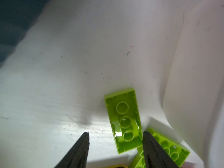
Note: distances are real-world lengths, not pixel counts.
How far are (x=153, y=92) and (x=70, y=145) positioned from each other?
112 millimetres

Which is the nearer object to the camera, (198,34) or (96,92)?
(198,34)

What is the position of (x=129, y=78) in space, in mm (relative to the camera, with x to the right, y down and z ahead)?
(19, -6, 106)

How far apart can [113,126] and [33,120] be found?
83mm

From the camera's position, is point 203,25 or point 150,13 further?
point 150,13

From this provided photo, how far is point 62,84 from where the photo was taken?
0.328 feet

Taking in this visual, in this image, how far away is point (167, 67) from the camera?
0.11 meters

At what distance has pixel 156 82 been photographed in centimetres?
11.1

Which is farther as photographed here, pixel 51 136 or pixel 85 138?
pixel 51 136

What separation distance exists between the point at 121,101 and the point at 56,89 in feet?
0.22

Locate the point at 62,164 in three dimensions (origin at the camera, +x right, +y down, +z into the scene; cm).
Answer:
(-3.0, 4.6, 6.1)

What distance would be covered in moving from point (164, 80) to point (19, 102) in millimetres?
154

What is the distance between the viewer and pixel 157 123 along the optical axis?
122 millimetres

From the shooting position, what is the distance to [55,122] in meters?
0.11

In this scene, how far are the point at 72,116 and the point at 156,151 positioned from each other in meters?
0.09

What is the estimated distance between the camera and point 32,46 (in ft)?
0.30

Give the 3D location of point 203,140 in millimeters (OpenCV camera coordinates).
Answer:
(56, 32, 56)

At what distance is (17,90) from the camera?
0.10m

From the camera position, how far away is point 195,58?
71mm

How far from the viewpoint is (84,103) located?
10.6 cm

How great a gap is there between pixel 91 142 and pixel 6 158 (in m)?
0.09
